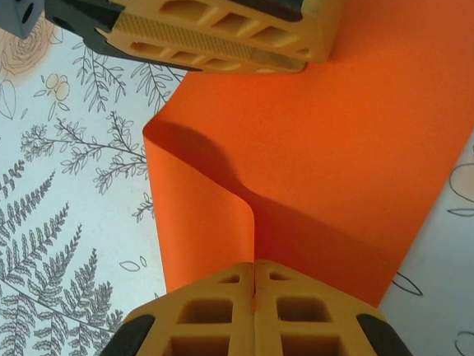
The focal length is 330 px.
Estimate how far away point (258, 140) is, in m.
0.111
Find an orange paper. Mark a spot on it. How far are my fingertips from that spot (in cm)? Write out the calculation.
Where the fingertips would meet: pixel (254, 278), depth ~ 9.4 cm
Orange paper: pixel (313, 170), depth ~ 10.2 cm
Ahead = object depth - fingertip depth = 10.2 - 9.4 = 0.8 cm
Right of the fingertips ~ 1.9 cm
Down from the fingertips ~ -3.1 cm
Distance = sqrt(ahead**2 + right**2 + down**2) = sqrt(0.8**2 + 1.9**2 + (-3.1)**2) = 3.7 cm
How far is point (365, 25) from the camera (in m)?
0.104
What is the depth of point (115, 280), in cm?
12.2
